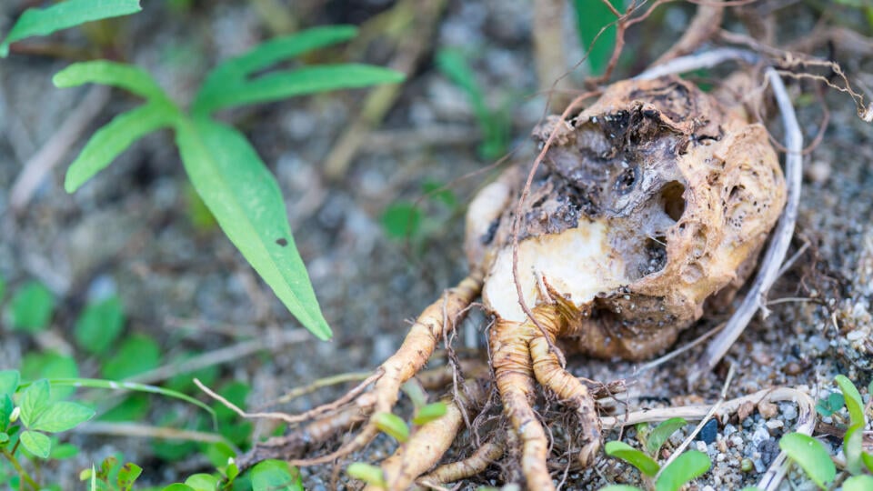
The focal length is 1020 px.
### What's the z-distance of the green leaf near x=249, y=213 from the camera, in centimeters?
Around 27.1 centimeters.

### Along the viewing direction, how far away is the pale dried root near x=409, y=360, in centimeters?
Around 24.6 centimeters.

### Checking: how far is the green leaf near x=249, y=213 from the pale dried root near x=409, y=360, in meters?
Around 0.062 meters.

